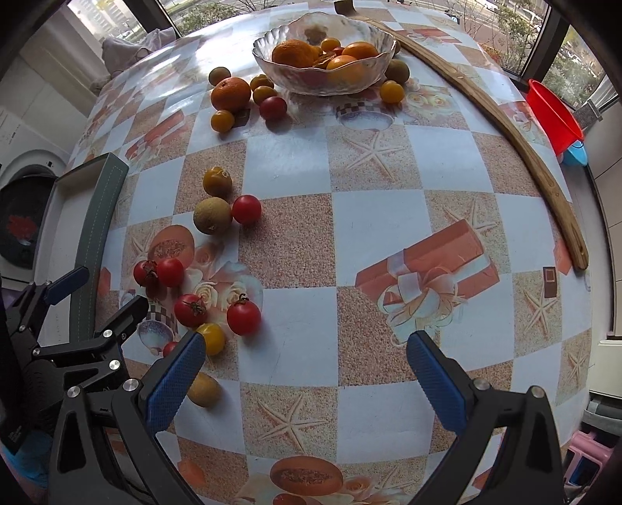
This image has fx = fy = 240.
The red tomato at (247, 207) has a width of 0.020 m.
